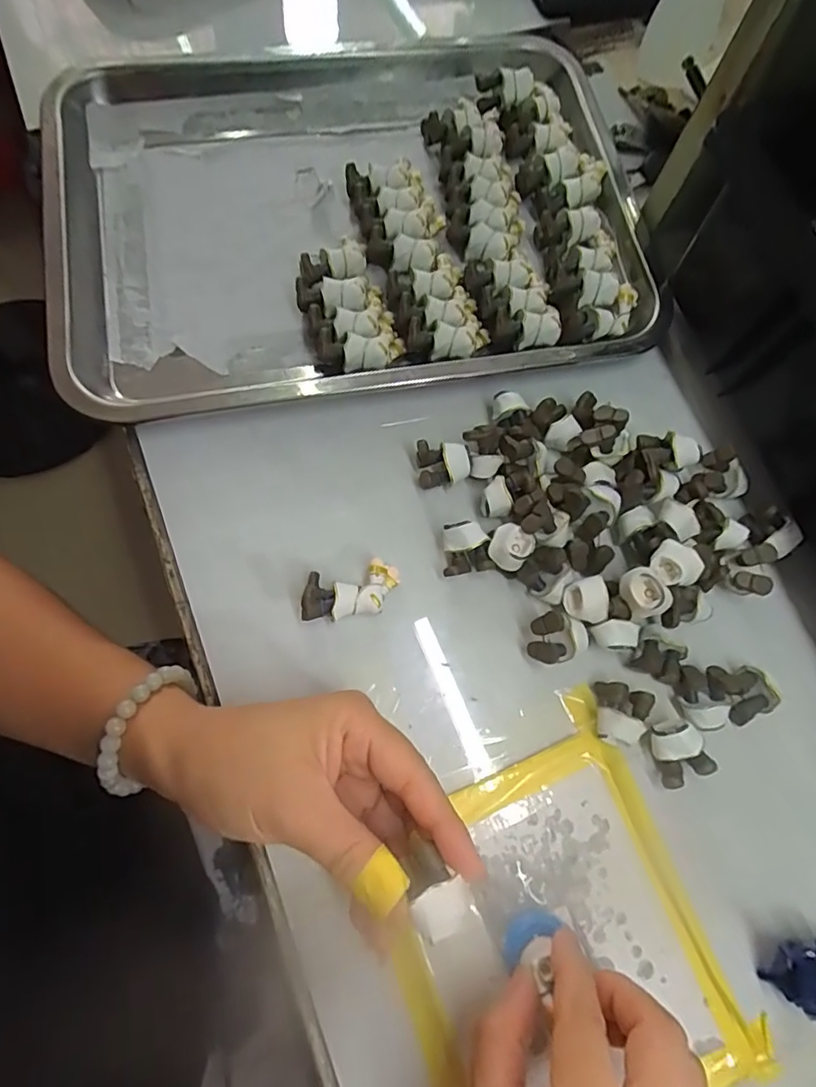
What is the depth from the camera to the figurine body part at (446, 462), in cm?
30.6
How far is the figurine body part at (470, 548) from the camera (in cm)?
29.0
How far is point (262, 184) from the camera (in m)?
0.339
